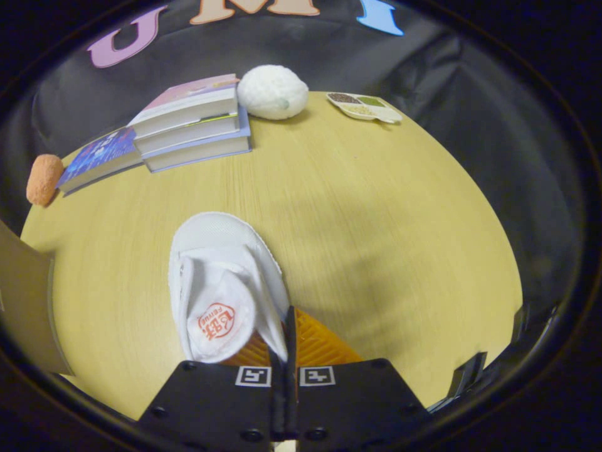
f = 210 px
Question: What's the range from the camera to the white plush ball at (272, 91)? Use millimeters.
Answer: 272 mm

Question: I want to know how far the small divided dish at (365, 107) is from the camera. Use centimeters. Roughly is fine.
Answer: 42 cm

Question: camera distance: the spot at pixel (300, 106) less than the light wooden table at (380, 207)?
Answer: no

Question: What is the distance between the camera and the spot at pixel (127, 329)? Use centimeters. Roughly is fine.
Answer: 13 cm

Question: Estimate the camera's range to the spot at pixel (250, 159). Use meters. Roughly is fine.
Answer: 0.29 m

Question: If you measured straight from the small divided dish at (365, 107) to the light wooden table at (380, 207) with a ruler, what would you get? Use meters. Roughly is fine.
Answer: 0.37 m

